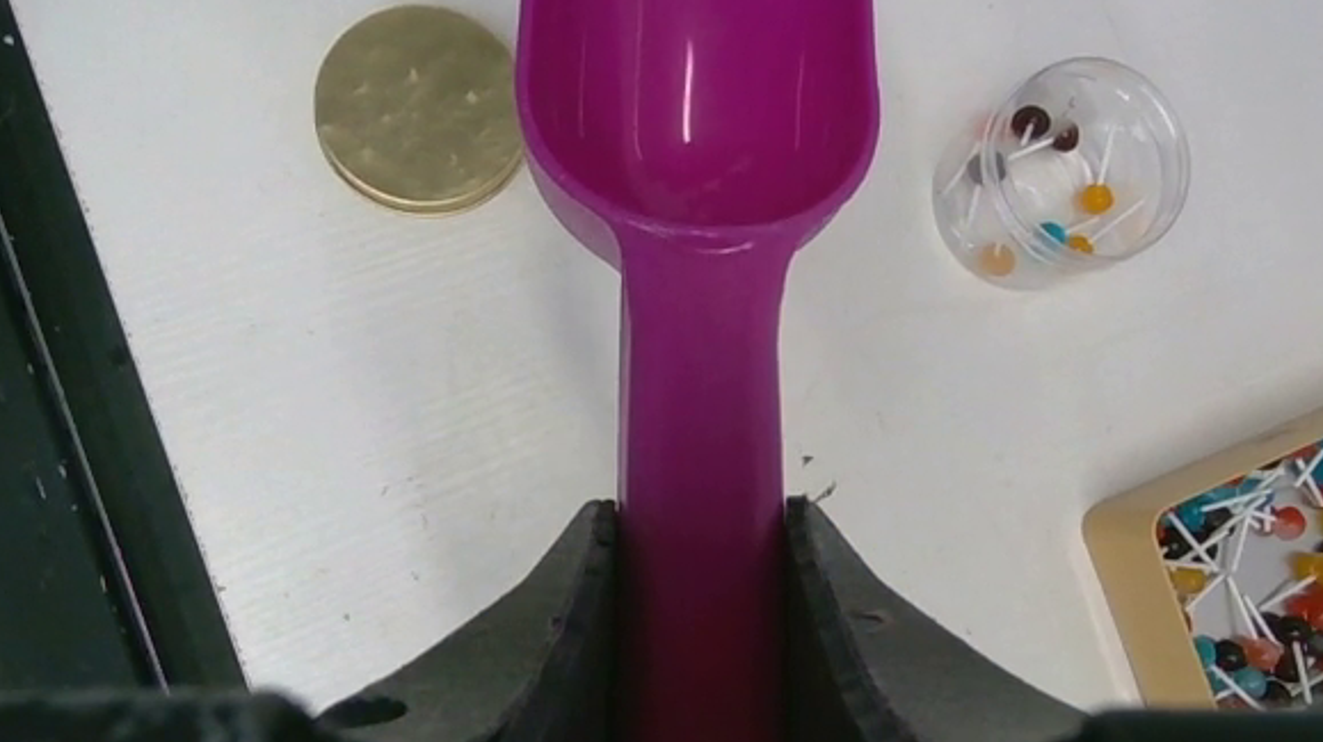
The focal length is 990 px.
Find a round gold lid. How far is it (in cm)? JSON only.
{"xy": [419, 135], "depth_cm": 38.5}
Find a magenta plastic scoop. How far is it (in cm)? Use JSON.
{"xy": [695, 26], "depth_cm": 15.1}
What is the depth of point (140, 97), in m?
0.376
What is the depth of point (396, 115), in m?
0.384
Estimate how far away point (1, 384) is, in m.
0.359
